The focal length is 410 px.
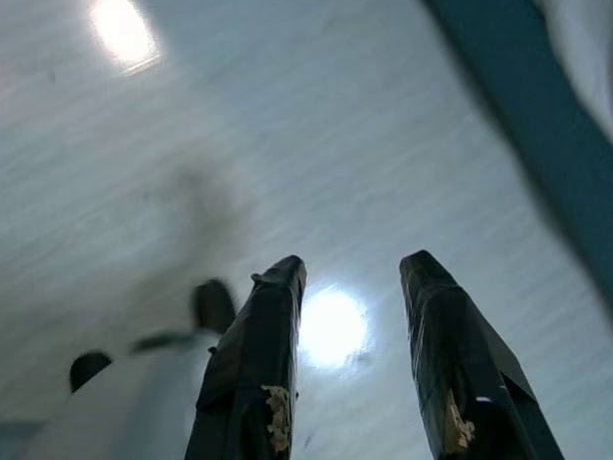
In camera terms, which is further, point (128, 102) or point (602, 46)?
point (128, 102)

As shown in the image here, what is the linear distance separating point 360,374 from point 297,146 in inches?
15.52

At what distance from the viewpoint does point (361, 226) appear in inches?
27.35

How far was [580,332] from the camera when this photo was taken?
32.57 inches

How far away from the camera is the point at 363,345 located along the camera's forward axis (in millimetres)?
675

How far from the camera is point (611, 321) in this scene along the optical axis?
2.741ft

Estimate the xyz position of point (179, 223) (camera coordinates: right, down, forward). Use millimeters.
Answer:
(-209, -10, 675)

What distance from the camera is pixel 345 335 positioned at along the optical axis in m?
0.677

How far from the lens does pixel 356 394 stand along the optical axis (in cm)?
66.4

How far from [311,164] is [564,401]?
27.17 inches

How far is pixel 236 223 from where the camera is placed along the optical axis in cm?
68.0

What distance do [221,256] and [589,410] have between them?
2.596 feet

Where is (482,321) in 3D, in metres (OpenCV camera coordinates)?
(0.033, 0.017, 0.076)

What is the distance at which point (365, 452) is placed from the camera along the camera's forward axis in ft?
2.155

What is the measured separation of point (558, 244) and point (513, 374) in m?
0.892

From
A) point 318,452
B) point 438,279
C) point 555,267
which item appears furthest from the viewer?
point 555,267

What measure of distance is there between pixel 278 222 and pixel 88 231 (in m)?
0.309

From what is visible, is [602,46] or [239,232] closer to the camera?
[602,46]

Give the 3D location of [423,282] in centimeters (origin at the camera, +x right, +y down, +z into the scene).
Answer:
(2.5, 1.1, 8.8)

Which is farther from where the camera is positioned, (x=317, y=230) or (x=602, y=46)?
(x=317, y=230)

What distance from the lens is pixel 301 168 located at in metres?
0.701

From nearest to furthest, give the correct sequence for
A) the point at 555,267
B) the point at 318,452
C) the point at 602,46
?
the point at 602,46 → the point at 318,452 → the point at 555,267

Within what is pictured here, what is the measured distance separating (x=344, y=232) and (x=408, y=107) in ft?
0.912
